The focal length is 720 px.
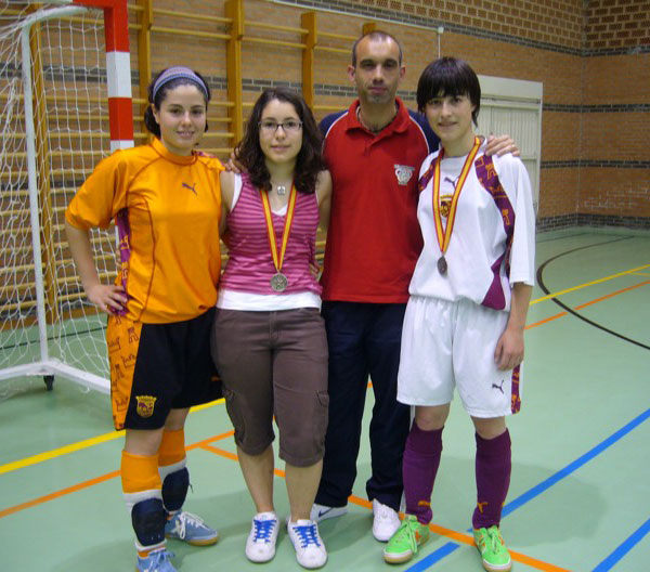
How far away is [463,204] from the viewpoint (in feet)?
7.82

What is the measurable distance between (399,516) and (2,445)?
2.11 metres

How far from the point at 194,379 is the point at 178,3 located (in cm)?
541

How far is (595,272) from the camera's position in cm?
867

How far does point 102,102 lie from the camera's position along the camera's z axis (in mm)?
6266

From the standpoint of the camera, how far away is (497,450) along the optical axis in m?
2.50

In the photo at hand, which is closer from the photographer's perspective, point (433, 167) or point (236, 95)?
point (433, 167)

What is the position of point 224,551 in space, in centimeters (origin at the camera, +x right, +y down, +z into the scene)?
(-37, 98, 268)

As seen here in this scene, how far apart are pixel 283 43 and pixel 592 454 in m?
5.70

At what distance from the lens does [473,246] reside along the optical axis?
2.38 m

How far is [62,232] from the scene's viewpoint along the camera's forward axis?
6.09m

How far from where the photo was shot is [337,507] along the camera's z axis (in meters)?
2.95

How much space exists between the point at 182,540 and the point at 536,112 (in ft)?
35.8

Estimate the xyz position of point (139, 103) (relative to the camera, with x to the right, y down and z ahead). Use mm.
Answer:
(-1698, -1668, 6617)

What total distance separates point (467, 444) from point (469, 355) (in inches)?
56.4

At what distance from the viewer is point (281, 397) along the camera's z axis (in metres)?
2.46

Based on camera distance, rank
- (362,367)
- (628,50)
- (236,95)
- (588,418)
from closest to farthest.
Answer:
1. (362,367)
2. (588,418)
3. (236,95)
4. (628,50)

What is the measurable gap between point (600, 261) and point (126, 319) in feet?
27.5

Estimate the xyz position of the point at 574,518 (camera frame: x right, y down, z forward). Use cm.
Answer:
(100, 94, 291)

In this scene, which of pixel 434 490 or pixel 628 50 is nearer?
pixel 434 490

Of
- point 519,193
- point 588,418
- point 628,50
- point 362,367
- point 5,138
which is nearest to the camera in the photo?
point 519,193

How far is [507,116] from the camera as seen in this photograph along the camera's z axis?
11422 millimetres

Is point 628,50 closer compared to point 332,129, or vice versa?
point 332,129
